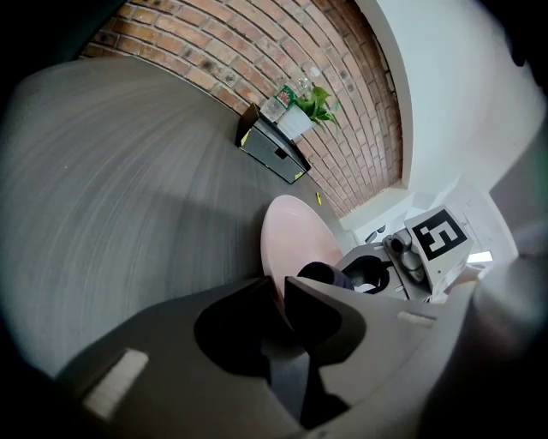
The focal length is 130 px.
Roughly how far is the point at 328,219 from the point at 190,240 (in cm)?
52.8

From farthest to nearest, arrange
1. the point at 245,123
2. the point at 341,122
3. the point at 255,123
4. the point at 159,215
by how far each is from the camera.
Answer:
the point at 341,122 > the point at 245,123 > the point at 255,123 > the point at 159,215

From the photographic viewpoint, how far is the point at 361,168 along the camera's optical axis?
794 millimetres

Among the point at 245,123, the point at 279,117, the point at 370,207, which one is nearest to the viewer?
the point at 245,123

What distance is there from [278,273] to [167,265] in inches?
4.43

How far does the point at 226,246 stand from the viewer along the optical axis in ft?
0.41

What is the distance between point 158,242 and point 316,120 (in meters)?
0.53

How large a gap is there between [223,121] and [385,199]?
143.7 centimetres

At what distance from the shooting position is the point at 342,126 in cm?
53.9

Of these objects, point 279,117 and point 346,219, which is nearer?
point 279,117

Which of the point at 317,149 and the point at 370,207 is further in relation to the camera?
the point at 370,207

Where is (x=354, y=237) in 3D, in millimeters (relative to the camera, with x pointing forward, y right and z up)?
(1078, 725, -216)

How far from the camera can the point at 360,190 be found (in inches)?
39.45

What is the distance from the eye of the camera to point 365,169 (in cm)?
80.5

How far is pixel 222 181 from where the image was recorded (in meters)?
0.17

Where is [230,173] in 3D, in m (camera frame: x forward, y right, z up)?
(0.198, -0.074, 0.067)

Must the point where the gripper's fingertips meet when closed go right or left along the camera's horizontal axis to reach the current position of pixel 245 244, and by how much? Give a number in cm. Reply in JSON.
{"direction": "left", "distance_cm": 4.4}

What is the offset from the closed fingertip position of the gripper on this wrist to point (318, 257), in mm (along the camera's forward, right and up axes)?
(147, 81, -37)

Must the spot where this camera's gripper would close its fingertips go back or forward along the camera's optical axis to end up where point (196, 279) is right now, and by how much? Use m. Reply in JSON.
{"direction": "back", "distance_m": 0.021}

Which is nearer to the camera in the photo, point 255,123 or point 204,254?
point 204,254

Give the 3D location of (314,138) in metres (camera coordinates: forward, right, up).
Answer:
(0.581, 0.196, 0.386)

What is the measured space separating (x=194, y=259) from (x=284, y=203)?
16.4cm

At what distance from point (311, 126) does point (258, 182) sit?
0.33 m

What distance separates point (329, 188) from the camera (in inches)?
35.57

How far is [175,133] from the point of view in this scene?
14.6cm

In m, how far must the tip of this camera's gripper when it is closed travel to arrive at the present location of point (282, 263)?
0.05

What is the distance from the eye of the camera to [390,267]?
0.426ft
